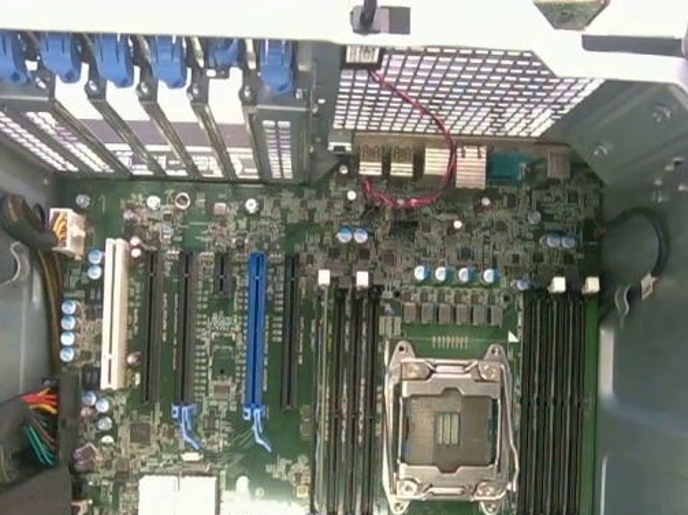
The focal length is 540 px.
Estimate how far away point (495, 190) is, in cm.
32.9
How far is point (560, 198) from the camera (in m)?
0.331
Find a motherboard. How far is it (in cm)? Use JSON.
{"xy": [293, 354], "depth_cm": 32.3}
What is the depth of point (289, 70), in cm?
20.4
